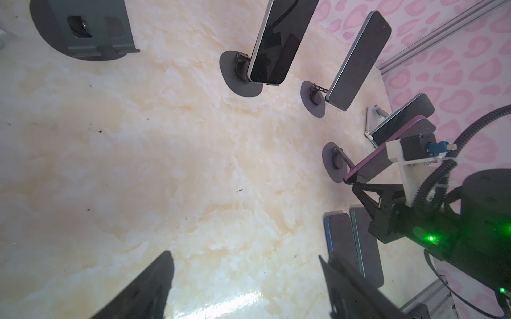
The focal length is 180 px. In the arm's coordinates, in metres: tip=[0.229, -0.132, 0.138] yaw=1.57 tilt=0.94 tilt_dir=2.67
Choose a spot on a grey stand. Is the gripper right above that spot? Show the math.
Grey stand: pixel (235, 61)
Spot straight below the gripper: (183, 244)
Error right in the picture ~ 0.055 m
Error up in the picture ~ 0.270 m
Picture right, in the arm's axes = (cos(yaw), sin(yaw)) = (cos(1.57), sin(1.57)) = (0.001, 1.000)
Picture up, in the arm's axes = (-sin(yaw), cos(yaw)) = (-1.000, 0.001)
Move = error right * picture right + error up * picture up = 0.055 * (0.001, 1.000) + 0.270 * (-1.000, 0.001) = (-0.270, 0.055) m
Target = tip + move = (0.229, -0.132) + (-0.270, 0.055) = (-0.041, -0.077) m
Length of the move = sqrt((-0.270)**2 + 0.055**2) = 0.276 m
Lined up (within 0.02 m)? 0.276 >= 0.02, so no
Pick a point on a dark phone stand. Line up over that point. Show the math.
Dark phone stand: pixel (338, 162)
Spot straight below the gripper: (183, 244)
Error right in the picture ~ 0.313 m
Error up in the picture ~ 0.141 m
Picture right, in the arm's axes = (cos(yaw), sin(yaw)) = (cos(1.57), sin(1.57)) = (0.001, 1.000)
Picture up, in the arm's axes = (-sin(yaw), cos(yaw)) = (-1.000, 0.001)
Move = error right * picture right + error up * picture up = 0.313 * (0.001, 1.000) + 0.141 * (-1.000, 0.001) = (-0.141, 0.313) m
Target = tip + move = (0.229, -0.132) + (-0.141, 0.313) = (0.088, 0.181) m
Length of the move = sqrt((-0.141)**2 + 0.313**2) = 0.343 m
Lined up before moving (within 0.02 m)? 0.343 >= 0.02, so no
